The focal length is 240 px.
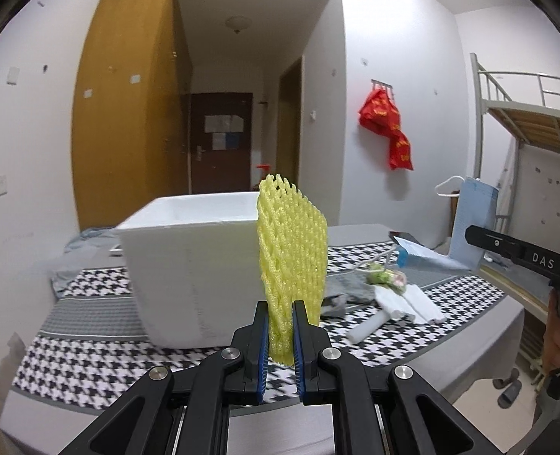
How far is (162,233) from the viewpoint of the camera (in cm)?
20.2

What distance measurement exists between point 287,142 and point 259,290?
2878mm

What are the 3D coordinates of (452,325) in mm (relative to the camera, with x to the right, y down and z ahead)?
(283, 152, 284)

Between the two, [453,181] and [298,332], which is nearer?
[298,332]

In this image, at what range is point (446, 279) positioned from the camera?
428 mm

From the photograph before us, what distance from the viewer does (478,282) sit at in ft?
1.327

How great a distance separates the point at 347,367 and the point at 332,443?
6.68 inches

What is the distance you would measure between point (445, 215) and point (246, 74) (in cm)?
368.1

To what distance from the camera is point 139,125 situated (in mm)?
1182

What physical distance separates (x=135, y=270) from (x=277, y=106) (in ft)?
10.022

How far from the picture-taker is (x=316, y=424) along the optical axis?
16.3 cm

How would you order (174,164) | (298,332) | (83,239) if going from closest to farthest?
(298,332), (83,239), (174,164)

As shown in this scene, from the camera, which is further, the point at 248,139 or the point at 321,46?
the point at 248,139

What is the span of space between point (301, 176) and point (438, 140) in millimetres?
1396

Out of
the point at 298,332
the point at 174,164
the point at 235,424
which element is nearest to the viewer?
the point at 298,332

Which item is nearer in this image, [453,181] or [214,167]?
[453,181]

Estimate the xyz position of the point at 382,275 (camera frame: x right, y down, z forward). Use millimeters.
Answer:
(187, 84, 394)

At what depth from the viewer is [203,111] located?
3465 mm

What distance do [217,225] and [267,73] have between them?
3959 millimetres

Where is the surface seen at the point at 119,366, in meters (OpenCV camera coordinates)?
(-0.201, 0.166, 0.202)

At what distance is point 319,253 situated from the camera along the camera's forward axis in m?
0.155

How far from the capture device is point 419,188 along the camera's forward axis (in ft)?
5.765

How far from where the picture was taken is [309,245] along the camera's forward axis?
0.463 feet
